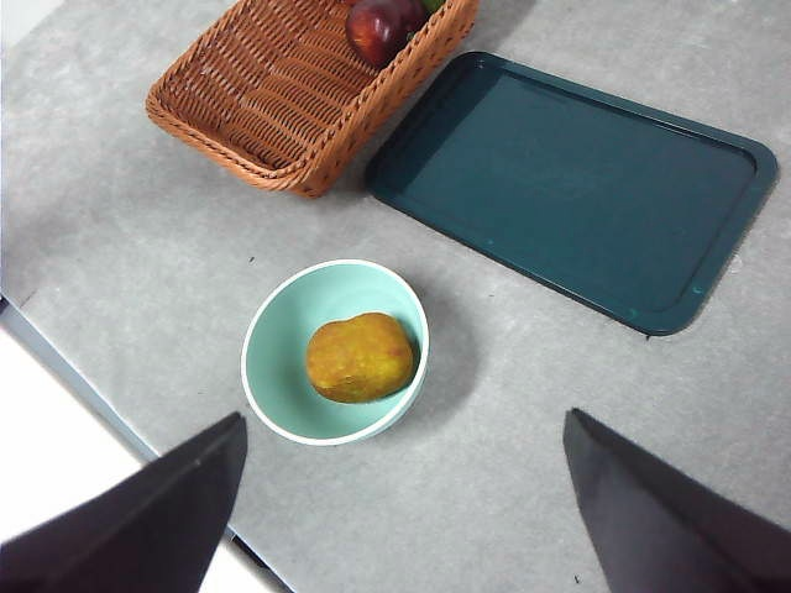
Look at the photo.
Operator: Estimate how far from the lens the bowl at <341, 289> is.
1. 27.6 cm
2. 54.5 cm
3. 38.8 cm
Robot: 3.
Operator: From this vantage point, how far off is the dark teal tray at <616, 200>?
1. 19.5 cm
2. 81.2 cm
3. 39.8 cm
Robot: 3.
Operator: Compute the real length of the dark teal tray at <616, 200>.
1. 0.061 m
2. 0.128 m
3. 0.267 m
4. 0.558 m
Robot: 3.
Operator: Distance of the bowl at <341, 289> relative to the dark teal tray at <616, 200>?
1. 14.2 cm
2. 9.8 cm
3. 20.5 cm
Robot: 3.
